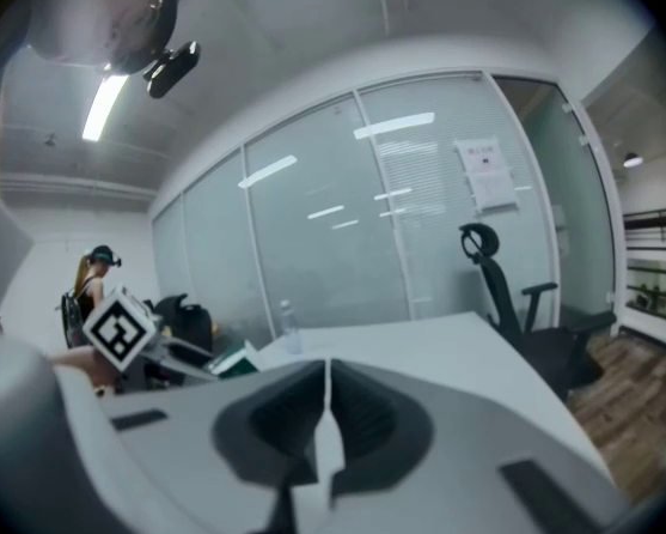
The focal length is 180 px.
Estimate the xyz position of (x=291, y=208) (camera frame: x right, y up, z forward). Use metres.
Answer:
(-0.312, 0.438, 1.296)

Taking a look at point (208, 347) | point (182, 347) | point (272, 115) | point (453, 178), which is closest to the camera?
point (182, 347)

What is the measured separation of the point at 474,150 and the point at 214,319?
2.661 meters

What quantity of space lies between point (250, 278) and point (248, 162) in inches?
41.50

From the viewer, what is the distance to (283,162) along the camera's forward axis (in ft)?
4.244

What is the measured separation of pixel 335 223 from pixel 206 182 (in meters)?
1.571

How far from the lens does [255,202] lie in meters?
1.401

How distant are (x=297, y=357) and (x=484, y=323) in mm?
762

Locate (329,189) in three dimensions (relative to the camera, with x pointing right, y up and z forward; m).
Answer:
(-0.023, 0.537, 1.196)

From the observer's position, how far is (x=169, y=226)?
1.892 metres

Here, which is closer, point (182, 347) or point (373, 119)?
point (182, 347)

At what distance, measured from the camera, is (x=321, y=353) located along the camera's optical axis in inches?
26.41

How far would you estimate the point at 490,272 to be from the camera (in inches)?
21.75

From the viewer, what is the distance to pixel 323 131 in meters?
1.178

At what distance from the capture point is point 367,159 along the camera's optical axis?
3.611 ft

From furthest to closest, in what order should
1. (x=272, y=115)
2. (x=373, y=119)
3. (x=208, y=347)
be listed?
(x=272, y=115), (x=373, y=119), (x=208, y=347)

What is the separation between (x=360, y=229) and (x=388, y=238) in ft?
0.612

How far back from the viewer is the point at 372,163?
3.586 feet

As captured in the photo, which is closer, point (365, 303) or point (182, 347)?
point (182, 347)

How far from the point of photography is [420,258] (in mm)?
1044

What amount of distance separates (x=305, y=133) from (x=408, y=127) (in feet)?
2.500

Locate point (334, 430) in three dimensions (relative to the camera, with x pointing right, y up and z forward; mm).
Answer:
(5, -339, 293)

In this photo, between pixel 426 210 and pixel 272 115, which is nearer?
pixel 426 210
